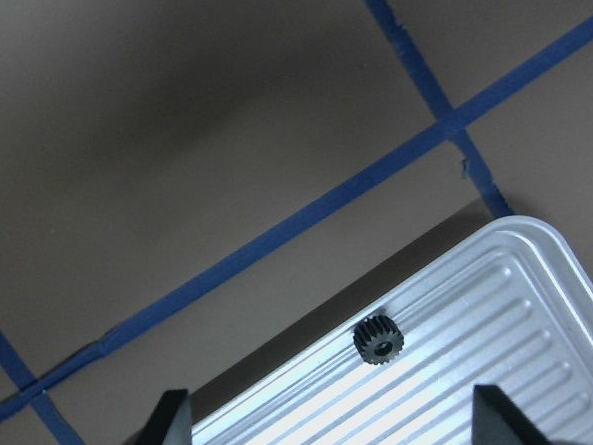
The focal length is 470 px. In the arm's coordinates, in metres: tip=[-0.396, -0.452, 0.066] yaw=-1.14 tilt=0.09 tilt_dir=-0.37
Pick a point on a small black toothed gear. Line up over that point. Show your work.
Small black toothed gear: at (377, 335)
Going straight down, the gripper lands at: (310, 345)
Gap right in the picture: about 0.029 m
Gap up in the picture: about 0.008 m
Picture right, in the arm's axes = (cos(yaw), sin(yaw)) = (cos(-1.14), sin(-1.14)) = (0.418, -0.909)
Picture up, in the arm's axes = (-sin(yaw), cos(yaw)) = (0.909, 0.418)
Move = gap right * picture right + gap up * picture up = 0.029 * (0.418, -0.909) + 0.008 * (0.909, 0.418) = (0.019, -0.023) m
New position = tip + move = (-0.396, -0.452) + (0.019, -0.023) = (-0.377, -0.475) m
Distance to move = sqrt(0.019^2 + (-0.023)^2) = 0.030 m
Already lined up (within 0.02 m)? 0.030 >= 0.02, so no
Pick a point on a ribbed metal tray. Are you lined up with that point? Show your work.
Ribbed metal tray: at (506, 311)
Going straight down, the gripper lands at: (310, 345)
Gap right in the picture: about 0.098 m
Gap up in the picture: about 0.012 m
Picture right, in the arm's axes = (cos(yaw), sin(yaw)) = (cos(-1.14), sin(-1.14)) = (0.418, -0.909)
Picture up, in the arm's axes = (-sin(yaw), cos(yaw)) = (0.909, 0.418)
Move = gap right * picture right + gap up * picture up = 0.098 * (0.418, -0.909) + 0.012 * (0.909, 0.418) = (0.052, -0.084) m
New position = tip + move = (-0.396, -0.452) + (0.052, -0.084) = (-0.344, -0.536) m
Distance to move = sqrt(0.052^2 + (-0.084)^2) = 0.099 m
Lined up (within 0.02 m)? 0.099 >= 0.02, so no
